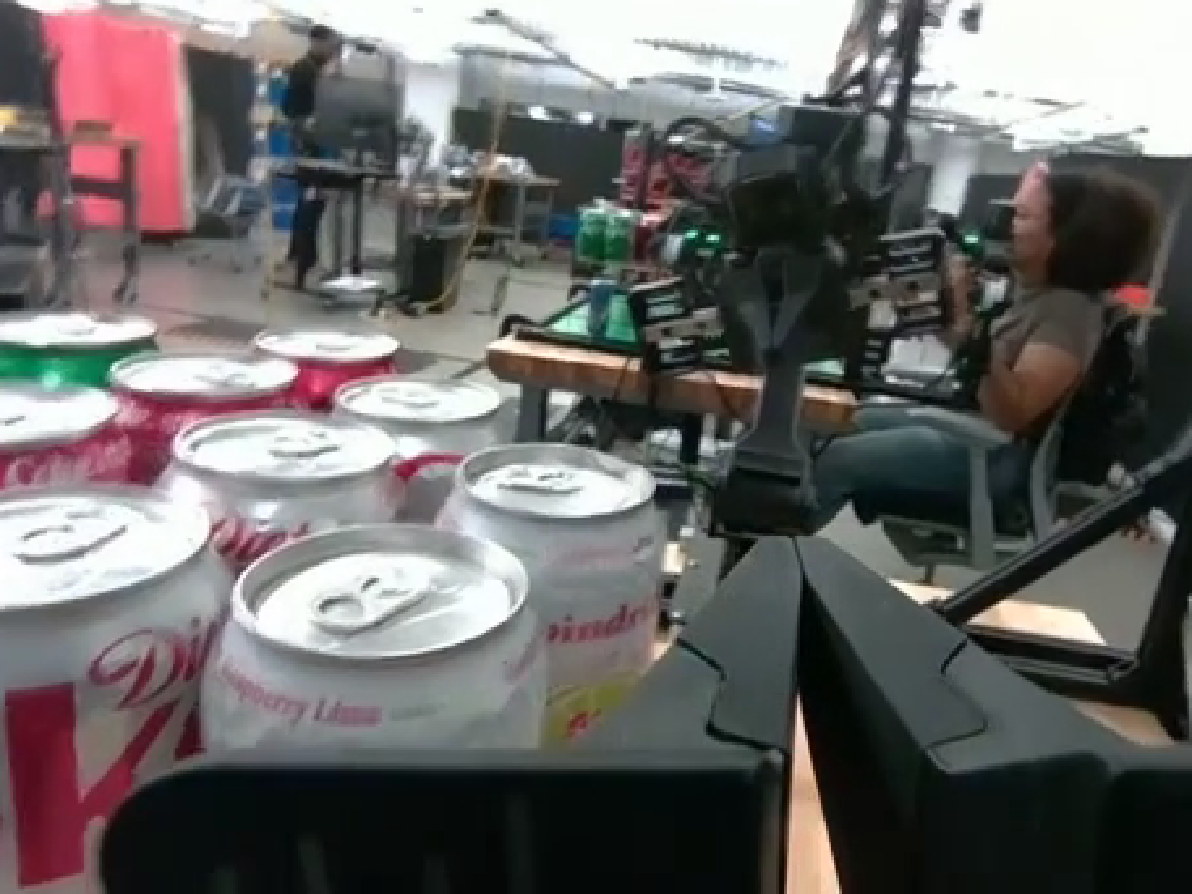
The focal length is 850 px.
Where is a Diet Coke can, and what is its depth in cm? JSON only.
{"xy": [50, 584], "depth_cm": 14.9}
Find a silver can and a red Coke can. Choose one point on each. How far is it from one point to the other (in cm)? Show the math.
Silver can: at (377, 654), depth ~ 14.8 cm
Red Coke can: at (341, 356), depth ~ 33.3 cm
Offset across the image ~ 11.3 cm
Depth offset = 33.3 - 14.8 = 18.5 cm
Straight-line distance = sqrt(offset across the image**2 + depth offset**2) = sqrt(11.3**2 + 18.5**2) = 21.7 cm
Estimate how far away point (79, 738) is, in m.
0.149
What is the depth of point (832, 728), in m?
0.083
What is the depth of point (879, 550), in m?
2.331
